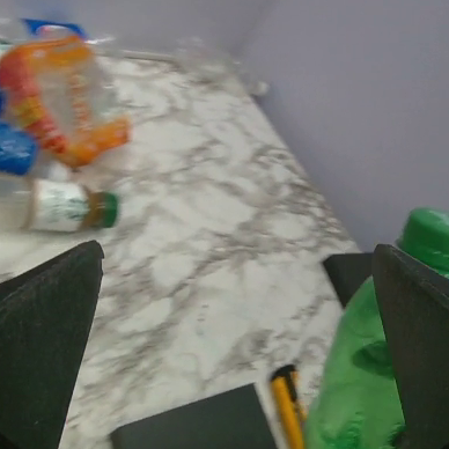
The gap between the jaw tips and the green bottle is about 13.6 centimeters.
